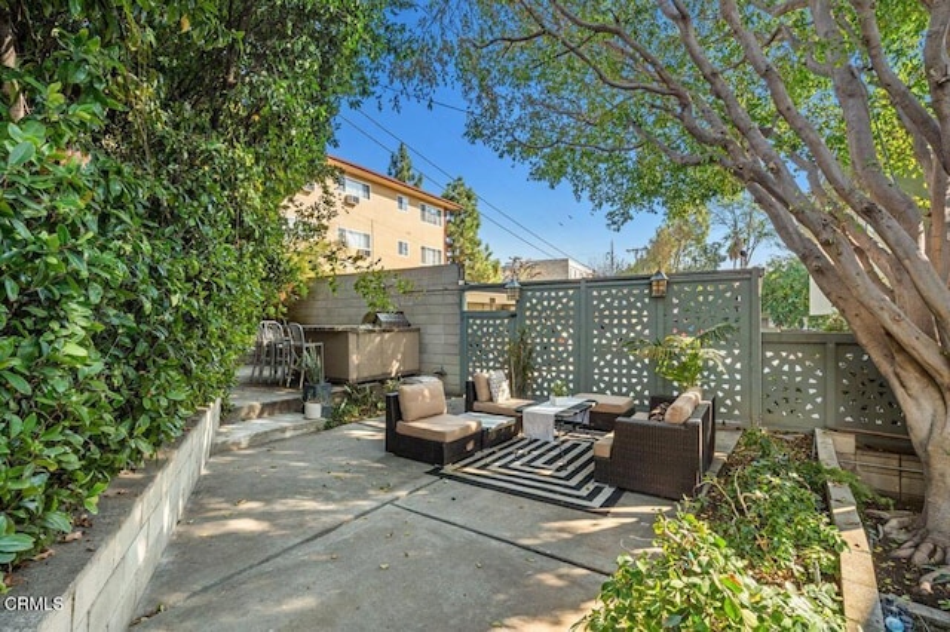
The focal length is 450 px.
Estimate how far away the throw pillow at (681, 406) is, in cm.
397.6
